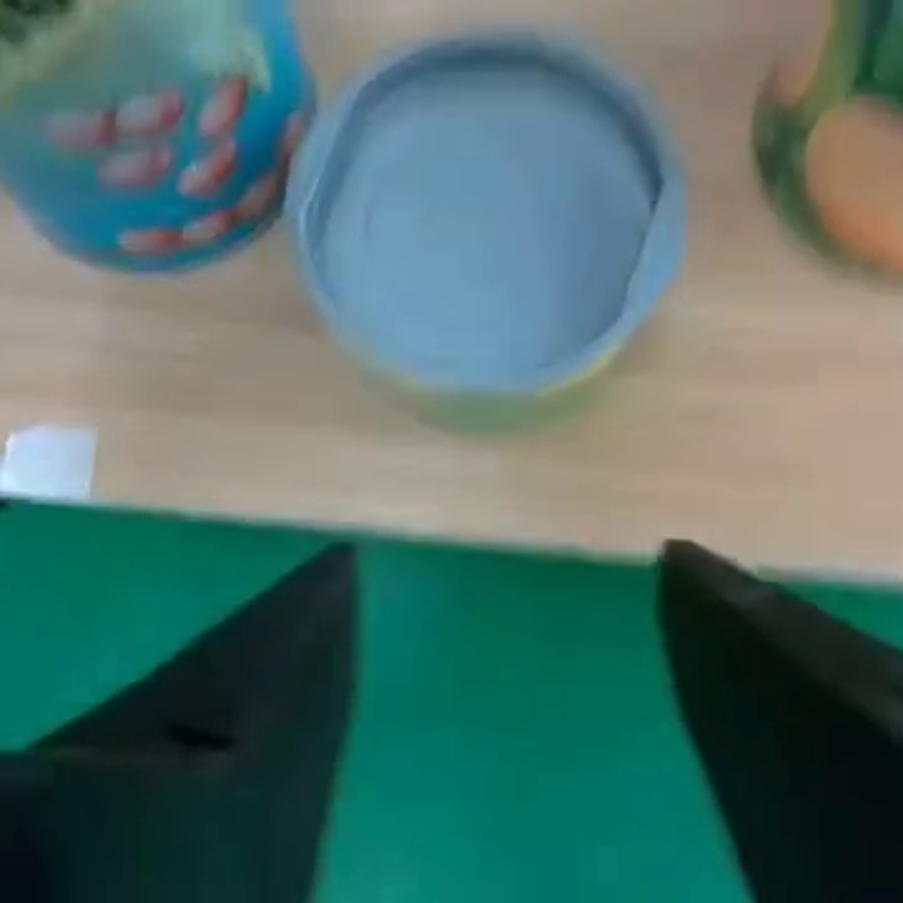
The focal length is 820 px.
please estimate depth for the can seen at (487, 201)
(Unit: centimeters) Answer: 14.3 centimeters or so.
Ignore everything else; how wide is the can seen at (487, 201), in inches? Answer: 2.6 inches or so.
